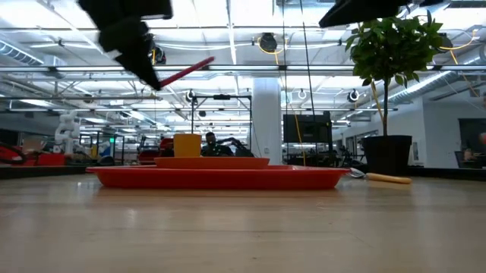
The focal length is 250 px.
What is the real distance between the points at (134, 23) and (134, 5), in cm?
7.1
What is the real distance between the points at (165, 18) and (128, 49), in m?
0.10
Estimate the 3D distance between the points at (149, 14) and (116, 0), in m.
0.04
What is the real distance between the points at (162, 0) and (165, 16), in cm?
3.7
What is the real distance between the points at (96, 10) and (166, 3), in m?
0.09
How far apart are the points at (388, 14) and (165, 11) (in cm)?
29.3
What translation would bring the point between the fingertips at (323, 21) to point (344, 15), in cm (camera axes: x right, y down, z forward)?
2.2, -0.1, -1.4
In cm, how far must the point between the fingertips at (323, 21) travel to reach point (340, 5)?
2.7
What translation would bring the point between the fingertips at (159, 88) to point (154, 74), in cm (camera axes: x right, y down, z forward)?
-0.1, -1.6, -2.2
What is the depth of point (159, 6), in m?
0.34
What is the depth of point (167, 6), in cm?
34.8
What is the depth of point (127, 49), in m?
0.33
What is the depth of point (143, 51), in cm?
35.3
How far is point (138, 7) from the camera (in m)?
0.33
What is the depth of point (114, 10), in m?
0.33
